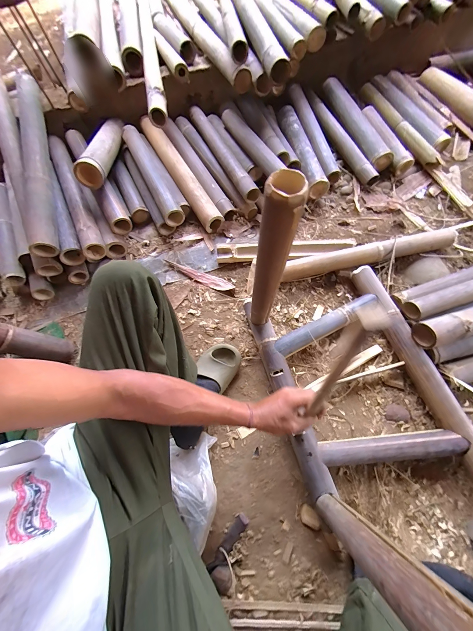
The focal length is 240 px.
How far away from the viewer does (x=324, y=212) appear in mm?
910

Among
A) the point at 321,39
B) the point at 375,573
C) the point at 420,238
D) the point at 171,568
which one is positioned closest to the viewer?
the point at 375,573

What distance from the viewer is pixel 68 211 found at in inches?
31.59

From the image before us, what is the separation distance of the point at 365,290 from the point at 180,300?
1.901ft

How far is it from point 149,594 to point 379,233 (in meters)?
1.057

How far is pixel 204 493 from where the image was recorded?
509mm

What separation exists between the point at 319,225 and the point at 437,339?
1.697 feet

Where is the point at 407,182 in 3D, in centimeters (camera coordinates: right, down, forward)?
(65.6, -51.0, 93.9)

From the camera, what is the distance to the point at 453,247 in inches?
32.45

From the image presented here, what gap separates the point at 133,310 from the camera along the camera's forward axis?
15.61 inches

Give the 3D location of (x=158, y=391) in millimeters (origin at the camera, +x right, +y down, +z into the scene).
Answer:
(-114, 112, 360)

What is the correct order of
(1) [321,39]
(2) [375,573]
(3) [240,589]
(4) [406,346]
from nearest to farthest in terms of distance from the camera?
(2) [375,573], (3) [240,589], (4) [406,346], (1) [321,39]

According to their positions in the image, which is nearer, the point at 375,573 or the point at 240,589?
the point at 375,573

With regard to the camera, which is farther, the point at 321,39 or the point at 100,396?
the point at 321,39

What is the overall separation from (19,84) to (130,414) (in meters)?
1.248

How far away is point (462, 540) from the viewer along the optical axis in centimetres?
52.8

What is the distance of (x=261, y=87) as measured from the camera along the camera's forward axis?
0.804 meters

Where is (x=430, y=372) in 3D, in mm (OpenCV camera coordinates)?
(479, 142, 605)

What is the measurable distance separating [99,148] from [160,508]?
0.974 m

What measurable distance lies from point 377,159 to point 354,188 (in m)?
0.112

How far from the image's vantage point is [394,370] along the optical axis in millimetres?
675

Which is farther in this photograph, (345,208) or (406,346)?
(345,208)

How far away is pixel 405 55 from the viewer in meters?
1.052
